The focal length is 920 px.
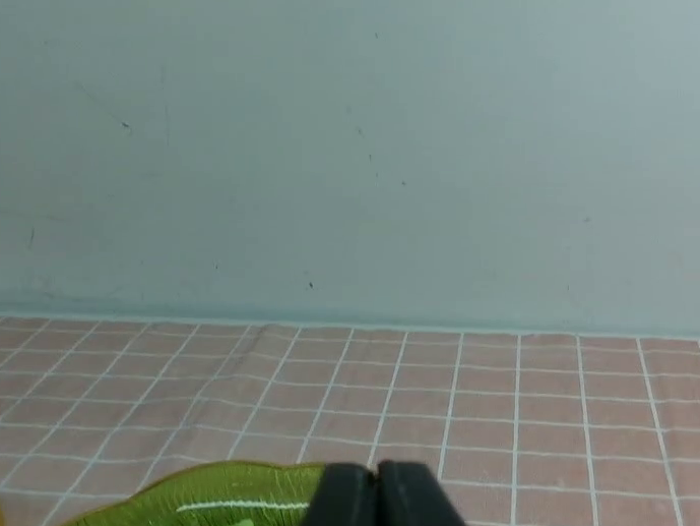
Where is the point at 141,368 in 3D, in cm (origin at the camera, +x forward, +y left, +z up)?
(69.1, 15.7, -8.0)

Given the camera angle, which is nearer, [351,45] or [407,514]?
[407,514]

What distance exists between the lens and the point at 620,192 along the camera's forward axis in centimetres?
66.9

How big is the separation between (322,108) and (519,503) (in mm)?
311

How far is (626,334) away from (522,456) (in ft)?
0.621

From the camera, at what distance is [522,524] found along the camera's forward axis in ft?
1.689

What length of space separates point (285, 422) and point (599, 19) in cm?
34.0

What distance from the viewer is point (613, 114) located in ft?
2.119

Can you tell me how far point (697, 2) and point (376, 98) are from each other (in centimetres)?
22.0

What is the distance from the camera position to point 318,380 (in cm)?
66.7

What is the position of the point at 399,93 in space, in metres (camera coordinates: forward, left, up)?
(0.659, -0.035, 0.120)

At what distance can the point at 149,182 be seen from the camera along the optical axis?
2.349 ft

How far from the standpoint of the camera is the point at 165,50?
0.669 meters

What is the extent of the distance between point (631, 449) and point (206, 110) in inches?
14.93

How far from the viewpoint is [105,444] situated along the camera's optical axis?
602 millimetres

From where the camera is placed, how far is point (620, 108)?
0.643 meters

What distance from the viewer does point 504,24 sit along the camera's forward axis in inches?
24.82

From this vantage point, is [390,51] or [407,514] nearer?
[407,514]

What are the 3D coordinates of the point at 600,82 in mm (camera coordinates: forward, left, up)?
(637, -172, 123)

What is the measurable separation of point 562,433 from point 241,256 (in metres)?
0.288
